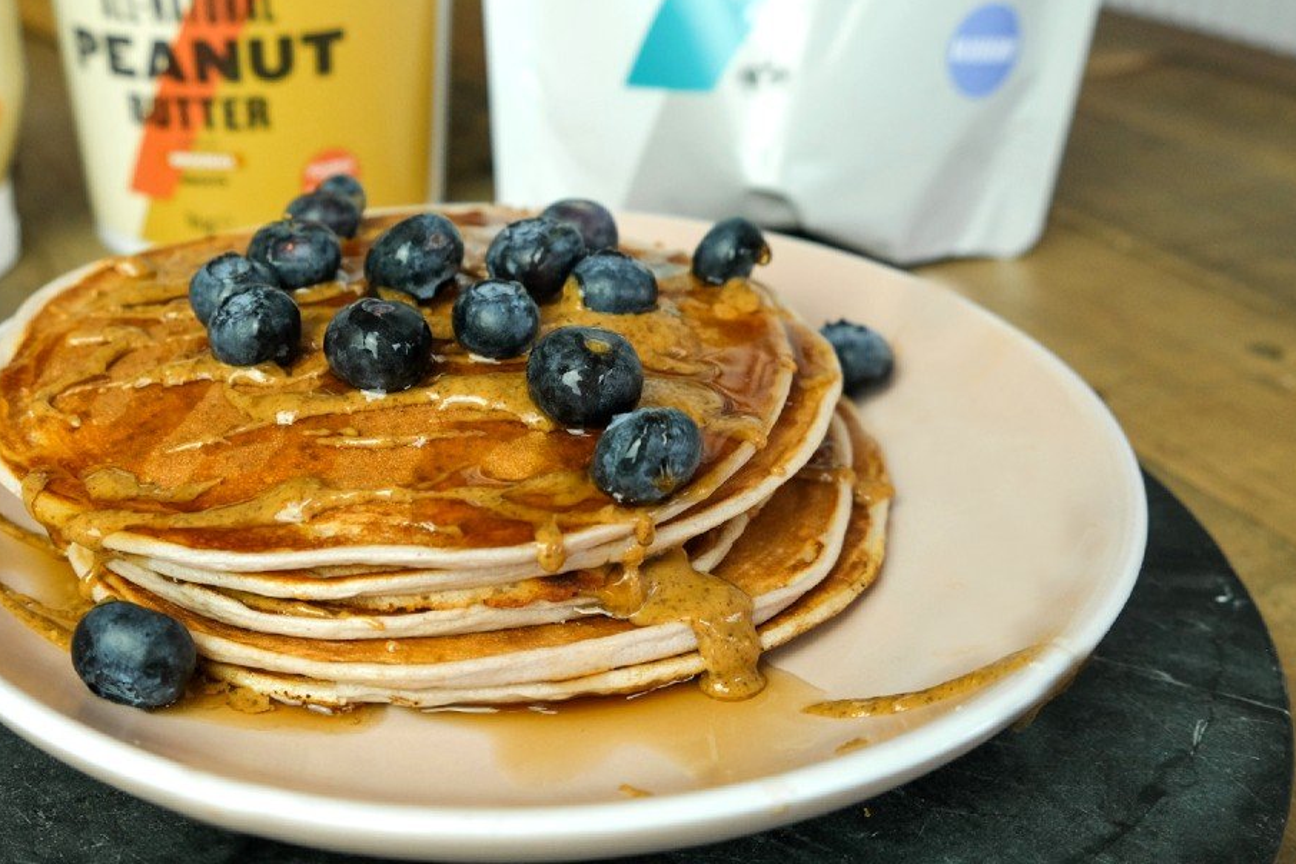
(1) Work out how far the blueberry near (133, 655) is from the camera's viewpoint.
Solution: 28.4 centimetres.
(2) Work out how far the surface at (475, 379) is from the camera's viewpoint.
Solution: 31.5 centimetres.
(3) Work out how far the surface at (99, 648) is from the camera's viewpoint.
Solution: 28.5 centimetres.
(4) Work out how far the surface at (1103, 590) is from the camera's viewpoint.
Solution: 29.2 centimetres.
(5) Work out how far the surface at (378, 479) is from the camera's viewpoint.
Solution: 30.1 centimetres.
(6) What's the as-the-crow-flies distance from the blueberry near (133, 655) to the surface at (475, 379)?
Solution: 7.1 centimetres.
